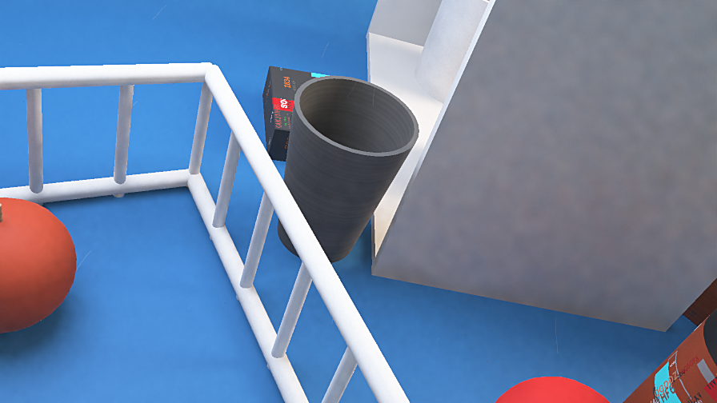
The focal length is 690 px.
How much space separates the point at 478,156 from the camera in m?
0.382

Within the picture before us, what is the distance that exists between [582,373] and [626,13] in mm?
228

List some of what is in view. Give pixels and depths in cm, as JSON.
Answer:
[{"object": "cup", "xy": [337, 170], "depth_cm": 37.9}]

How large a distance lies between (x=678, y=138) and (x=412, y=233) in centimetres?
15.8

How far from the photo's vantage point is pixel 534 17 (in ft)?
1.072

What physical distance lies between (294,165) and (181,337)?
11.4 cm

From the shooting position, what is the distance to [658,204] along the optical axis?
40.7 cm

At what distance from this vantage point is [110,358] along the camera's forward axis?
0.353 meters

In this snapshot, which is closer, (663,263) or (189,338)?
(189,338)

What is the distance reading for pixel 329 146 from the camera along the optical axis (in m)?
0.369

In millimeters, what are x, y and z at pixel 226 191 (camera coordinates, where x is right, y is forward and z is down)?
(-77, 403, -6)

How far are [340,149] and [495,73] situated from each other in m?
0.089

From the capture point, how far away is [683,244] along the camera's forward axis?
1.409 feet

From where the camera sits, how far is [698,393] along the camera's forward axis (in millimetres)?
314

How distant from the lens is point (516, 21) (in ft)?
1.076

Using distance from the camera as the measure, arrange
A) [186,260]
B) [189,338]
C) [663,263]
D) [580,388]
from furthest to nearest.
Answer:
1. [663,263]
2. [186,260]
3. [189,338]
4. [580,388]

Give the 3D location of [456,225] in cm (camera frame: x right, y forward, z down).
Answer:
(5.9, 41.8, 1.5)

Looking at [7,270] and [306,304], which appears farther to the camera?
[306,304]
